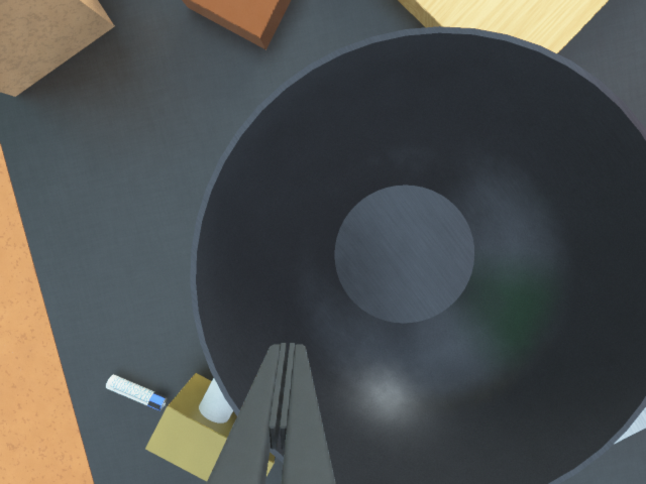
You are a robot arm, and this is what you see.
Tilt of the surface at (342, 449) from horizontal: 75 degrees
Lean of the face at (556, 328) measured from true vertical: 37 degrees
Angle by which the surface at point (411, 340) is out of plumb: 54 degrees
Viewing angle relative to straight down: 6 degrees
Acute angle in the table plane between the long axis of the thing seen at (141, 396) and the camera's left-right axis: 23 degrees
